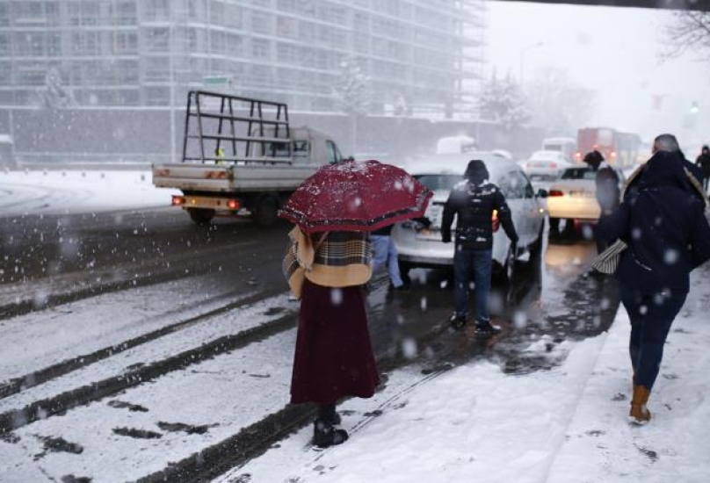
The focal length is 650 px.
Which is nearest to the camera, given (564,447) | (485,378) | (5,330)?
(564,447)

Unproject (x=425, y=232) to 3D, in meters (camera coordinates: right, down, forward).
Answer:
(0.95, -0.12, 8.73)

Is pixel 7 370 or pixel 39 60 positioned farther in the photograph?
pixel 39 60

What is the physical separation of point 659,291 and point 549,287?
5113 mm

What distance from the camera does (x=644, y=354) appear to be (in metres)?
4.44

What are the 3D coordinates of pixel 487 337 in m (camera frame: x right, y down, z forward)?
(1.38, 1.01, 6.82)

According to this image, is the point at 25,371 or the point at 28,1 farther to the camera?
the point at 28,1

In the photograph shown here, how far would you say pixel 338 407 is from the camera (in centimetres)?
500

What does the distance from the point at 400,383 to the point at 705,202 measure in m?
2.72

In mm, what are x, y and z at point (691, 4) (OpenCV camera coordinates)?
(10510, -7405, 20391)

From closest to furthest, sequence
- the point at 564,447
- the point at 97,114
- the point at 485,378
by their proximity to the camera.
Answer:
the point at 564,447 < the point at 485,378 < the point at 97,114

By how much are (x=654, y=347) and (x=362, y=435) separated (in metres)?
2.06

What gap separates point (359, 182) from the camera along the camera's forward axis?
4.09 meters

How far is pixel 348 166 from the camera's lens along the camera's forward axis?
428cm

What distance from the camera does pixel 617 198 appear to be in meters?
9.38

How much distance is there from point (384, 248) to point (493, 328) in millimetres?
1975

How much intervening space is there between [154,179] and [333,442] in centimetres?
1186

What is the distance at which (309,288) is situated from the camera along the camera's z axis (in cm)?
427

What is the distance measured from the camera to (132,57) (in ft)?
227

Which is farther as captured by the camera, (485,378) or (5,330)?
(5,330)

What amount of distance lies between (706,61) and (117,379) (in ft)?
97.2

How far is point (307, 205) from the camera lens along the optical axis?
408cm

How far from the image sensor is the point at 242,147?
164ft
